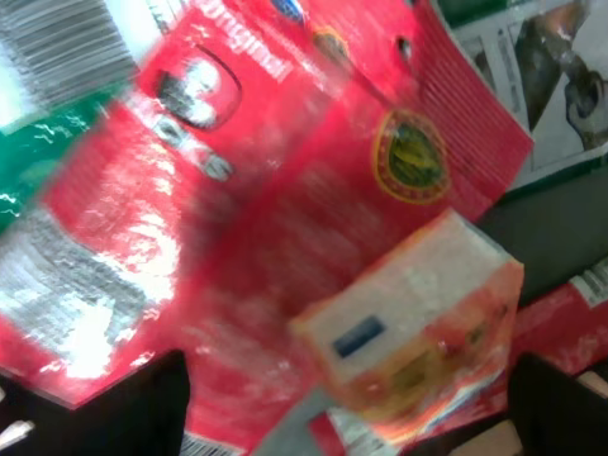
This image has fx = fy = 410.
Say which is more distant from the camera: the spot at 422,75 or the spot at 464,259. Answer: the spot at 422,75
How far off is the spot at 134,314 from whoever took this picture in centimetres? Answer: 11.3cm
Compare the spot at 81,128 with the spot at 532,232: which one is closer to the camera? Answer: the spot at 81,128
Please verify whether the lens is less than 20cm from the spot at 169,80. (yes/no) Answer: yes
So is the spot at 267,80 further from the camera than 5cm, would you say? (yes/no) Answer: yes
